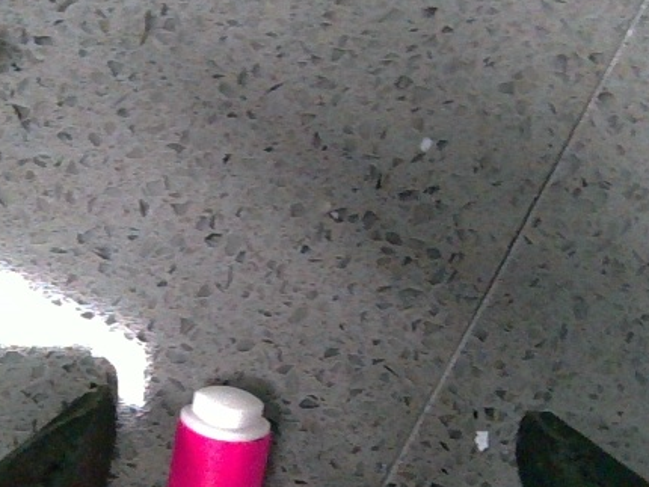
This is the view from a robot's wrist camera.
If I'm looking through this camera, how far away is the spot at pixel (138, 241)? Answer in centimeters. The camera is 9.8 centimeters from the spot at pixel (138, 241).
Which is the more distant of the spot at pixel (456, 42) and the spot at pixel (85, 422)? The spot at pixel (456, 42) sits farther back.
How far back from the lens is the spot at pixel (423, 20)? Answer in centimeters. The spot at pixel (423, 20) sits about 11.0 centimeters away.
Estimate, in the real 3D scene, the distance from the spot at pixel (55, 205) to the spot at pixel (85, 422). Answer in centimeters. ~3.5 centimeters
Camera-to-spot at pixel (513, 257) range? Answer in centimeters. 11.4 centimeters or so.
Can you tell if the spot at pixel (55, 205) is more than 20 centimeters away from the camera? no
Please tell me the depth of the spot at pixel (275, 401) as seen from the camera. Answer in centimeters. The depth is 10.3 centimeters.
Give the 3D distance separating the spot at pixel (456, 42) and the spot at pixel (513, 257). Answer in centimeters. Just about 4.0 centimeters.
